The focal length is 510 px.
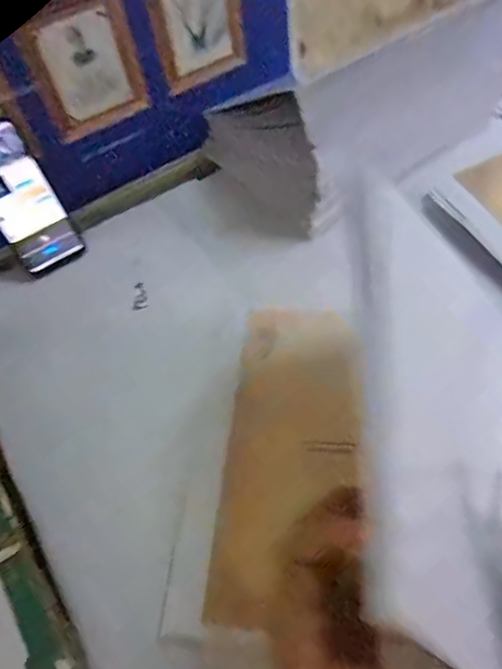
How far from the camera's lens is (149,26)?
602 mm

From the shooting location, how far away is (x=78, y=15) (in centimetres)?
55.4

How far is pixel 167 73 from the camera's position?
650 mm

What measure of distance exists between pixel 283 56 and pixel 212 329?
430 millimetres

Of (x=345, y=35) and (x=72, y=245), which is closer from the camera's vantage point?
(x=72, y=245)

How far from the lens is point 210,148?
0.714 meters

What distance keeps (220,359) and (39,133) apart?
1.119ft

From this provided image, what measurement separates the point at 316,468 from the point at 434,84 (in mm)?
544

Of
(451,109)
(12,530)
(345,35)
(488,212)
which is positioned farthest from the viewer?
(345,35)

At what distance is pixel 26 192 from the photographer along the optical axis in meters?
0.598

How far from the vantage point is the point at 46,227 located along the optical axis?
61.9cm

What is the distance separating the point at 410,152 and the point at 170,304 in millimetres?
382

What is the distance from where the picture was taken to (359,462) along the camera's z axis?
0.459m

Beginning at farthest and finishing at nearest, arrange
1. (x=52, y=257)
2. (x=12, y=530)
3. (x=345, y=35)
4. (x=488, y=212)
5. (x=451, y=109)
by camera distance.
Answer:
(x=345, y=35)
(x=451, y=109)
(x=52, y=257)
(x=488, y=212)
(x=12, y=530)

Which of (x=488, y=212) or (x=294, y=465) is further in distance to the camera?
(x=488, y=212)

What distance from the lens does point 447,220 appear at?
1.947 ft

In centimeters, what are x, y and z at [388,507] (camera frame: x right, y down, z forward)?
(11.9, 15.0, 43.8)

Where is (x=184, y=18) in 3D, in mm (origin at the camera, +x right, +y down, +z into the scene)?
(-79, -375, 619)

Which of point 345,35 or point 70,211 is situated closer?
point 70,211

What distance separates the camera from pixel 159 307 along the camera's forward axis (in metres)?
0.593

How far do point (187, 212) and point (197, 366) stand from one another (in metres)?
0.242

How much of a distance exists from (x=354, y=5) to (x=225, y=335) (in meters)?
0.557

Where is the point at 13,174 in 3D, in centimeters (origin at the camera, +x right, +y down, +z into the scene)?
(-26.6, -17.9, 58.7)
